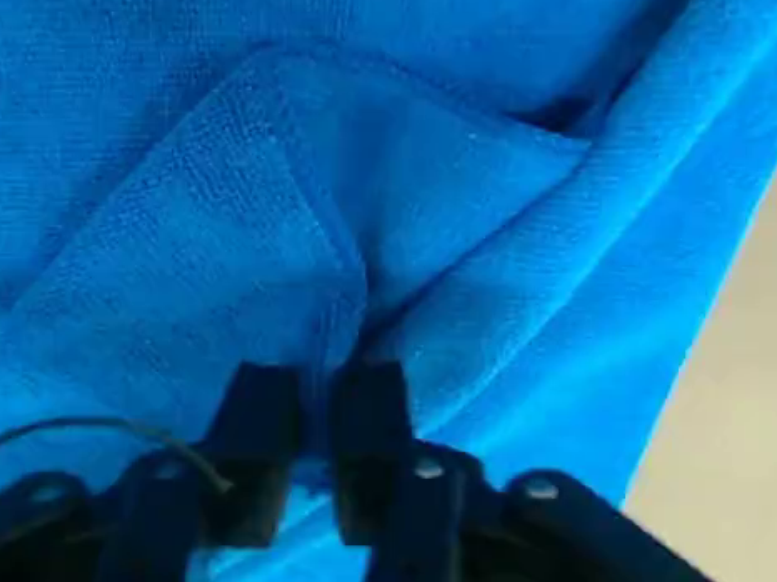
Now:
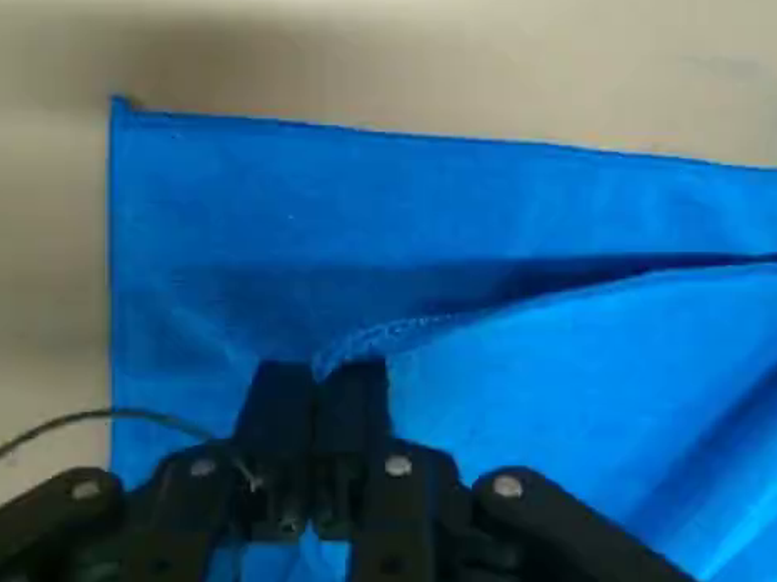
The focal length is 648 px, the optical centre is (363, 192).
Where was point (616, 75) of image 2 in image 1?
out of view
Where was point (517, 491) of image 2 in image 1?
on the gripper
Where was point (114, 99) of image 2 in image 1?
out of view
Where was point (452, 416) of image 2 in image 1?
out of view
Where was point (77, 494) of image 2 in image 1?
on the gripper
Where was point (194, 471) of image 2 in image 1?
on the gripper
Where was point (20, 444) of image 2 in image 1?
out of view
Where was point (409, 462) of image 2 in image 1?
on the gripper
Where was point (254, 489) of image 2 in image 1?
on the gripper
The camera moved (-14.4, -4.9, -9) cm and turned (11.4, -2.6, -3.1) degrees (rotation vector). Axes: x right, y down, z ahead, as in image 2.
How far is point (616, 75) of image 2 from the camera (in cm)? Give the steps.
In image 1: out of view, so can't triangulate
Estimated depth ~ 22.3 cm
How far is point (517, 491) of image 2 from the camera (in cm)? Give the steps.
In image 1: it moves with the camera, so can't triangulate
Estimated depth ~ 9.9 cm
